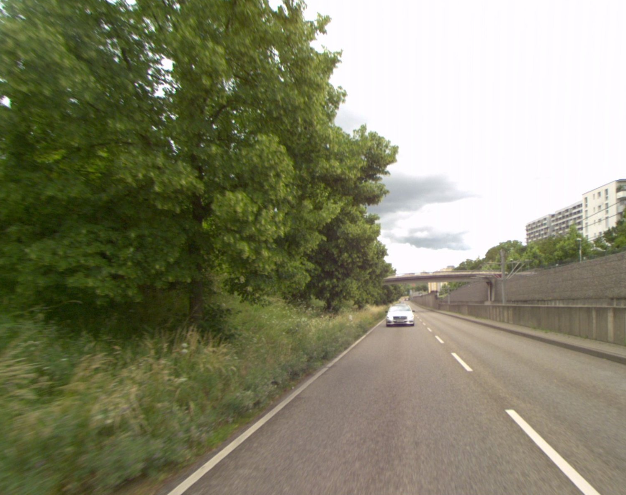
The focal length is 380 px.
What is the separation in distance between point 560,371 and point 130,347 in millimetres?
8649

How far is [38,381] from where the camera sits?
19.1 ft

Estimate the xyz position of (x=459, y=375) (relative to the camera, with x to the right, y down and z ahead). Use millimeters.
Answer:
(3274, 2808, 7719)

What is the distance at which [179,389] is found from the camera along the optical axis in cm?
536

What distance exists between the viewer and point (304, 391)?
7.47 metres

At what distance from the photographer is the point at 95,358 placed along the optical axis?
6.71 m

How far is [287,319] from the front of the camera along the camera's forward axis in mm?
17065

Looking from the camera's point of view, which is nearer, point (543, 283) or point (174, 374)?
point (174, 374)

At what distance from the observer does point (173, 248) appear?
297 inches

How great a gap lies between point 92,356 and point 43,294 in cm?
126

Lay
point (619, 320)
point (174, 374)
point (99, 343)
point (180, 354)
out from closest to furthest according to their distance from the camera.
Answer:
1. point (174, 374)
2. point (180, 354)
3. point (99, 343)
4. point (619, 320)

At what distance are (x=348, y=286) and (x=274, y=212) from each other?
48.8 feet

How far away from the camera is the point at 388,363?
10.1 m

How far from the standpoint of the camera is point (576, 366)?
25.0 ft

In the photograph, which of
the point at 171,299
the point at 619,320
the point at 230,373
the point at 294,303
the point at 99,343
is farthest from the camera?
the point at 294,303

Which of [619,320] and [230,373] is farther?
[619,320]

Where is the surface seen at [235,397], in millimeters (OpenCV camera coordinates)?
(-1114, 2299, 5991)

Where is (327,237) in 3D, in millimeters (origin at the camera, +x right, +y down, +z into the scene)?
(1116, -571, 22861)

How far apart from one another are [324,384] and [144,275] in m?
3.86

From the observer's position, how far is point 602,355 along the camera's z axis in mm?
8014

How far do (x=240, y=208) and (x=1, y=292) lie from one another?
17.1 ft

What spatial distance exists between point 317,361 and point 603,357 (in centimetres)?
749
